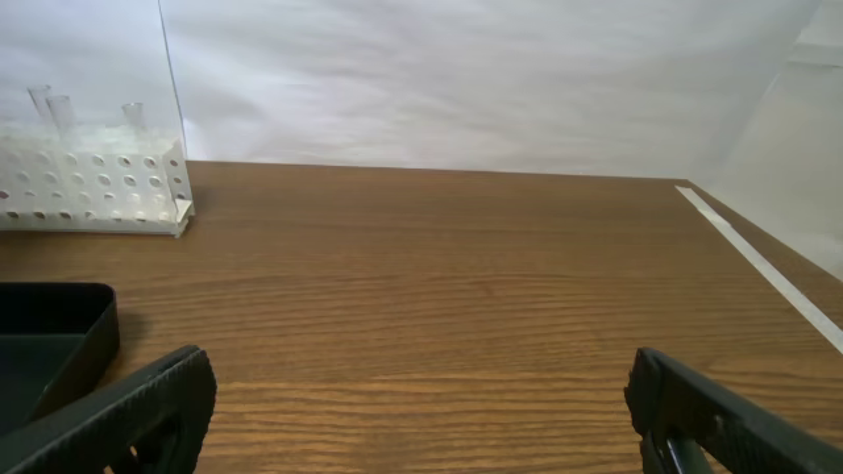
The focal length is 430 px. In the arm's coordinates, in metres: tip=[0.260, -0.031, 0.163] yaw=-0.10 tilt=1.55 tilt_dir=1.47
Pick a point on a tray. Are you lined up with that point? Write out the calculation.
Tray: pixel (59, 335)
Going straight down, the gripper lands: below the image
Offset right in the image ≈ -0.251 m
Offset up in the image ≈ 0.163 m
Image right, in the arm's axes = (cos(yaw), sin(yaw)) = (cos(-0.10), sin(-0.10)) = (0.995, -0.100)
Image up, in the arm's axes = (-sin(yaw), cos(yaw)) = (0.100, 0.995)
Move = offset right * image right + offset up * image up = -0.251 * (0.995, -0.100) + 0.163 * (0.100, 0.995) = (-0.233, 0.187) m
Goal = tip + move = (0.260, -0.031) + (-0.233, 0.187) = (0.027, 0.156) m
Length of the move = sqrt((-0.233)^2 + 0.187^2) = 0.299 m
Lined up (within 0.02 m)? 0.299 >= 0.02, so no
